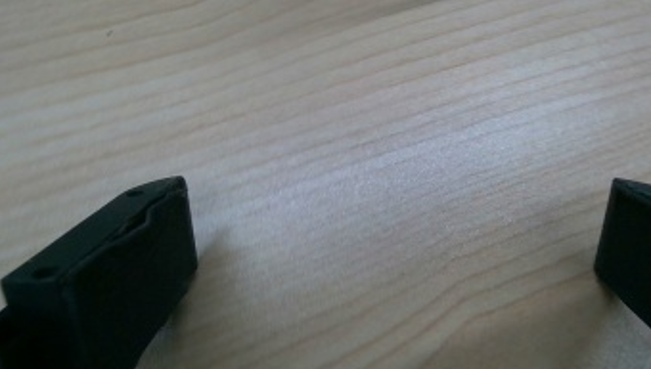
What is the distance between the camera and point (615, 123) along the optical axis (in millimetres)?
109

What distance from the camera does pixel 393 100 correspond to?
11.6 cm

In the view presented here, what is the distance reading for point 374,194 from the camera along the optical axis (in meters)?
0.105

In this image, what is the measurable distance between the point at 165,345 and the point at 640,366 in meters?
0.102

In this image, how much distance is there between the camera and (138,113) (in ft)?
0.393

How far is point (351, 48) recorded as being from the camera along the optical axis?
0.410 ft

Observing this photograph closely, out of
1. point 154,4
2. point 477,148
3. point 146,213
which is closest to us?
point 146,213

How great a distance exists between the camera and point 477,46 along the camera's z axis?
12.3 cm

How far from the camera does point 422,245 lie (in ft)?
0.325

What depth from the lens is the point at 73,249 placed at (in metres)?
0.063

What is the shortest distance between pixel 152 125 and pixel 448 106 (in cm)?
8.3

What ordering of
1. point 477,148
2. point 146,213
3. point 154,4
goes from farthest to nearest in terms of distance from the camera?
point 154,4 → point 477,148 → point 146,213

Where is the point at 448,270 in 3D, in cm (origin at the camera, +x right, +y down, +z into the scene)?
(2.9, 2.0, 9.6)

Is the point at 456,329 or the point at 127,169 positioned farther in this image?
the point at 127,169

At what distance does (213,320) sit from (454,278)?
56mm

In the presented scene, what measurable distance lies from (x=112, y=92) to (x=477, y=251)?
110mm

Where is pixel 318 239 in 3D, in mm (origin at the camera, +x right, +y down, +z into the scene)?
(-1, 13, 102)

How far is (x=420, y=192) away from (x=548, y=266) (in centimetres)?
3.5

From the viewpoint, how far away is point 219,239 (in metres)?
0.103

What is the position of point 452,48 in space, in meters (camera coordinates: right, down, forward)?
(0.039, -0.041, 0.123)

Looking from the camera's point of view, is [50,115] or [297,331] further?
[50,115]

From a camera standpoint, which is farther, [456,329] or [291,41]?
[291,41]
